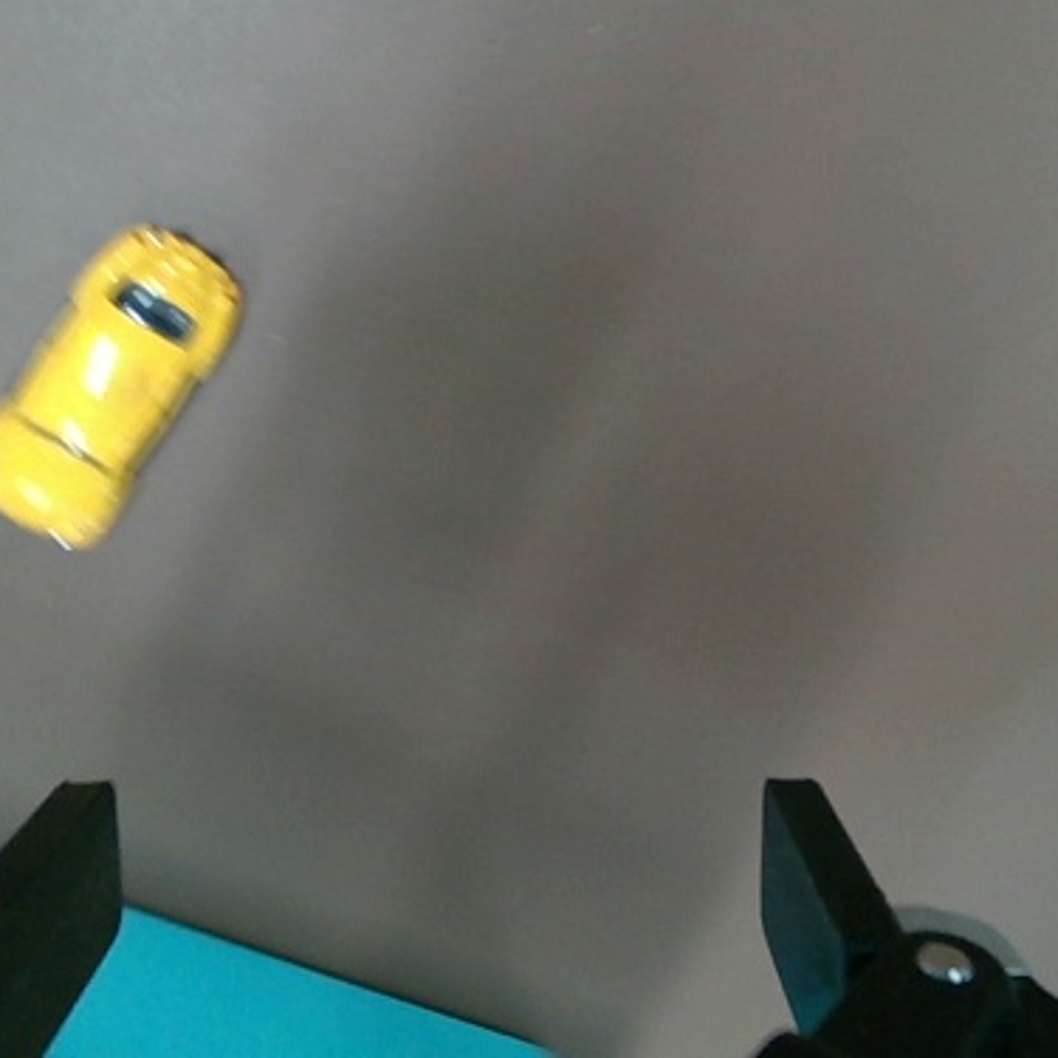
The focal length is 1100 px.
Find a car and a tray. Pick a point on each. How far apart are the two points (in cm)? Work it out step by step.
Car: pixel (102, 385), depth ≈ 33.4 cm
Tray: pixel (221, 997), depth ≈ 38.6 cm
Difference across the image ≈ 21.9 cm
Depth difference = 38.6 - 33.4 = 5.2 cm
Straight-line distance = sqrt(difference across the image^2 + depth difference^2) = sqrt(21.9^2 + 5.2^2) = 22.5 cm
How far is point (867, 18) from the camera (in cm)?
38.6
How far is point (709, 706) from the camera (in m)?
0.44
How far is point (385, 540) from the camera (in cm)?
39.4
